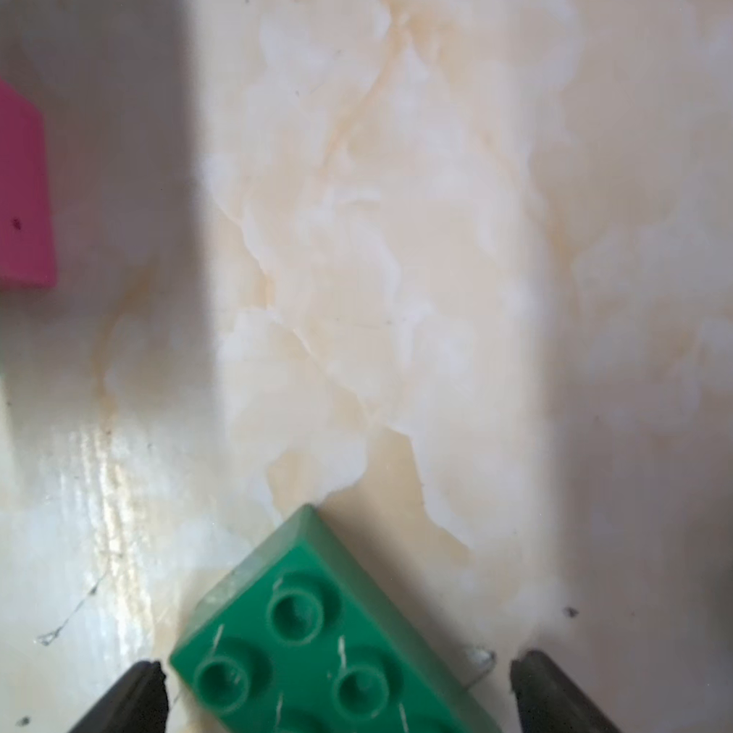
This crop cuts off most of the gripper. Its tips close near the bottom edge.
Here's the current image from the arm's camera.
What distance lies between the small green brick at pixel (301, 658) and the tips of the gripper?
0.7 in
